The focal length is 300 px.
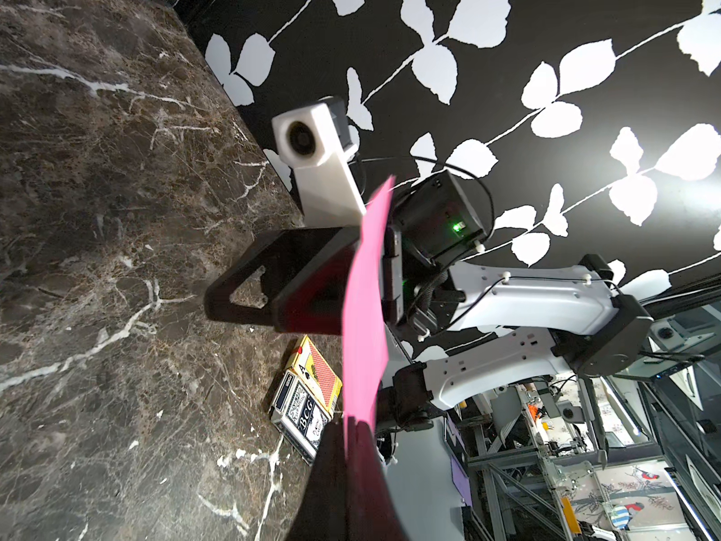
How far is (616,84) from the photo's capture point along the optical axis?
0.556 metres

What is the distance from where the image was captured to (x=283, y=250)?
0.197m

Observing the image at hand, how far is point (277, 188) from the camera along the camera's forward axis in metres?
0.618

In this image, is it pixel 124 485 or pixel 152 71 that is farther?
pixel 152 71

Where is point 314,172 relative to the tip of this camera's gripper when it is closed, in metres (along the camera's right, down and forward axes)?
(-0.028, -0.109, 0.102)

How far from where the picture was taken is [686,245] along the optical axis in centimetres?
66.0

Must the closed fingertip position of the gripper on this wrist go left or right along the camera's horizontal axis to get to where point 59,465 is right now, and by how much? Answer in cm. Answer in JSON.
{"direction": "left", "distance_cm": 20.7}

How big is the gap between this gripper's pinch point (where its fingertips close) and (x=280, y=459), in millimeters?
337

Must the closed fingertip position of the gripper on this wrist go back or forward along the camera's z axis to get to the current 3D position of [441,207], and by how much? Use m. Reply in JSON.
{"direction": "forward", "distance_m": 0.142}

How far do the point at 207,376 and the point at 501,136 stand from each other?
2.137ft

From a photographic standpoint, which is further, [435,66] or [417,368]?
[435,66]

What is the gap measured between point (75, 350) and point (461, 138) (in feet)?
2.204

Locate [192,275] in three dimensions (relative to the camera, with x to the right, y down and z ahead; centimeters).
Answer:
(-20.4, 0.5, 36.0)

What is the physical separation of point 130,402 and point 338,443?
0.270 m

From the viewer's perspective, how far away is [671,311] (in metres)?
0.711

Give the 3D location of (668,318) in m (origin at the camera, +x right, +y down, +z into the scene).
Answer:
(0.688, 0.100, 0.703)

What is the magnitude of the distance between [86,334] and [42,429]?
2.68 inches

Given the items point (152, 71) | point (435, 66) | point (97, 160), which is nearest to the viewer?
point (97, 160)

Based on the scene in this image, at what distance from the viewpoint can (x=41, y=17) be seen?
31.2 centimetres

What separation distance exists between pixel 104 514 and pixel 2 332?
5.59 inches

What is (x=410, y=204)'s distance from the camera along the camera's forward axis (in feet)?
0.820

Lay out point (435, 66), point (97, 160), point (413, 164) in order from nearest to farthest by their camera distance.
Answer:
point (97, 160), point (435, 66), point (413, 164)

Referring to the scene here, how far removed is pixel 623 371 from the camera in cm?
61.1

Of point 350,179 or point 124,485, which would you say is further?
point 124,485

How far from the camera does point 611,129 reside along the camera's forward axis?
58.9 centimetres

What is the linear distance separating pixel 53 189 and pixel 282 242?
0.796ft

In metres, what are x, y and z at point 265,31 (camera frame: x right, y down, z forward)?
(-0.195, -0.456, 0.599)
